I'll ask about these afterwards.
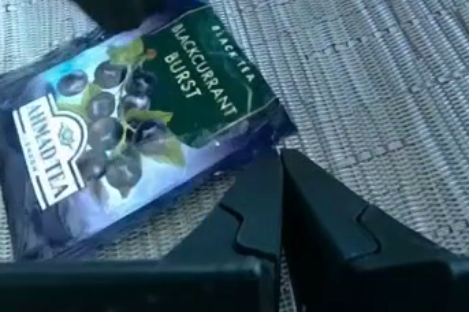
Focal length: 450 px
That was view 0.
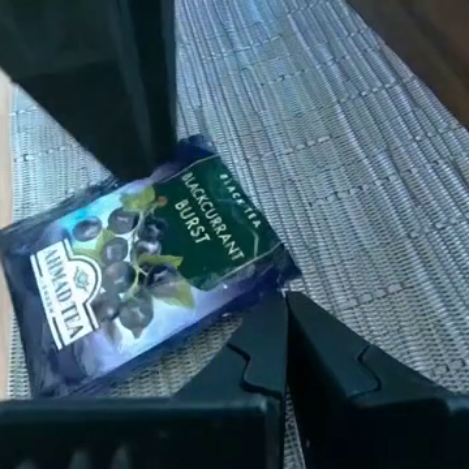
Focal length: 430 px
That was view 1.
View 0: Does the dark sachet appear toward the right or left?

left

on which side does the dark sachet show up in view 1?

left

